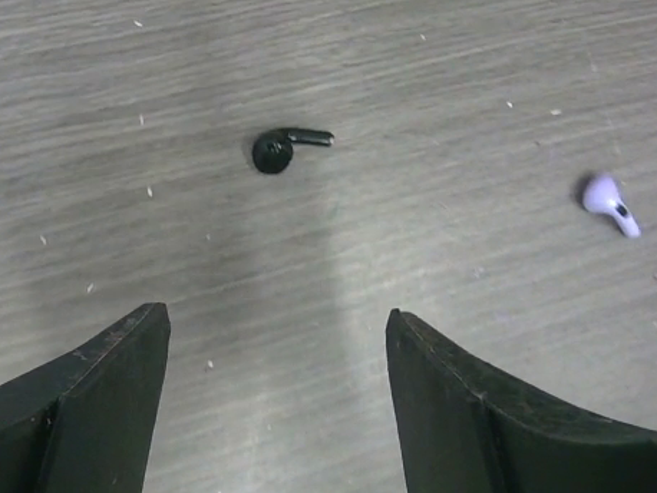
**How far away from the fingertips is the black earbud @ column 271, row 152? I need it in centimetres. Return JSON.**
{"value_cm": 8.3}

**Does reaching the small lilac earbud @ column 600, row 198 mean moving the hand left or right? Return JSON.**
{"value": "right"}

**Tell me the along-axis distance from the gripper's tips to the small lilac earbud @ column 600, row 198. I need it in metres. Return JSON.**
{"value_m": 0.084}

